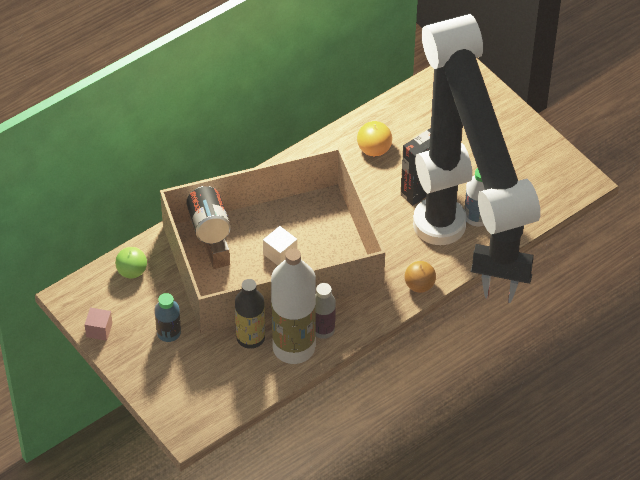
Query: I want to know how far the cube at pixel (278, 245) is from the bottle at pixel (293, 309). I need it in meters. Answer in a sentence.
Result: The bottle at pixel (293, 309) lies at a distance from the cube at pixel (278, 245) of about 0.30 m.
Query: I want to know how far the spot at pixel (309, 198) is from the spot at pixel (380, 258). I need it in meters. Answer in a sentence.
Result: The spot at pixel (380, 258) lies at a distance from the spot at pixel (309, 198) of about 0.30 m.
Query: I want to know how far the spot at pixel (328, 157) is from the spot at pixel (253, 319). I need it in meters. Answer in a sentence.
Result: The spot at pixel (253, 319) lies at a distance from the spot at pixel (328, 157) of about 0.46 m.
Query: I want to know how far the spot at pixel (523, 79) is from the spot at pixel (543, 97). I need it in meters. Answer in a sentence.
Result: The spot at pixel (543, 97) lies at a distance from the spot at pixel (523, 79) of about 0.12 m.
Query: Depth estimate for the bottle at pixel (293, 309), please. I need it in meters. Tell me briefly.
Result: The bottle at pixel (293, 309) sits 4.23 m from the camera.
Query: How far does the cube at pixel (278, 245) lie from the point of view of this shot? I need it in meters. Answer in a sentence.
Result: Measured from the camera, the cube at pixel (278, 245) is 4.50 m away.
